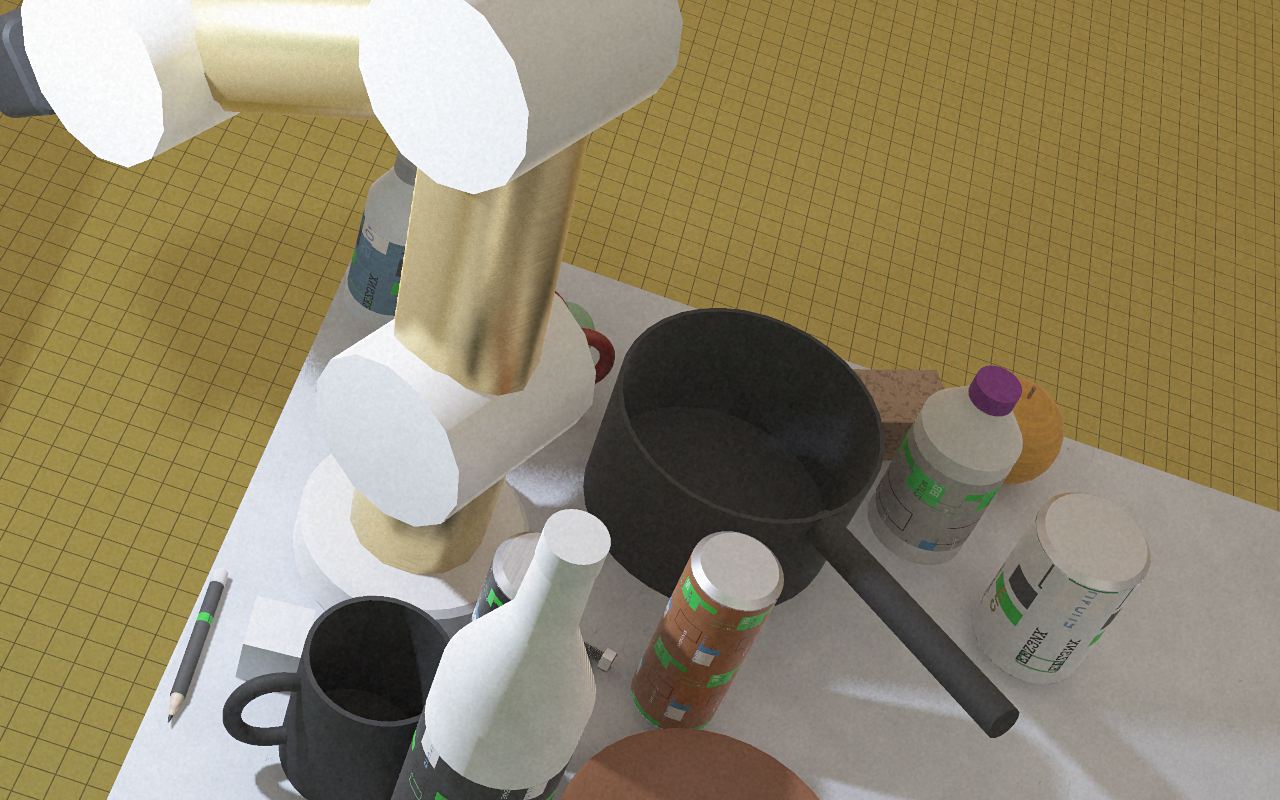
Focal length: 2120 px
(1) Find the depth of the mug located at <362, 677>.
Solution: 3.9 ft
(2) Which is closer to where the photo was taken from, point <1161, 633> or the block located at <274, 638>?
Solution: The block located at <274, 638>
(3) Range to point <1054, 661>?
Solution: 4.3 ft
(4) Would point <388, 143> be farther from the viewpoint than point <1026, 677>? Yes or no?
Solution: Yes
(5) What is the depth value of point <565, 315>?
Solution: 3.8 ft
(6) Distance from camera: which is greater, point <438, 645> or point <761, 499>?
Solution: Point <761, 499>
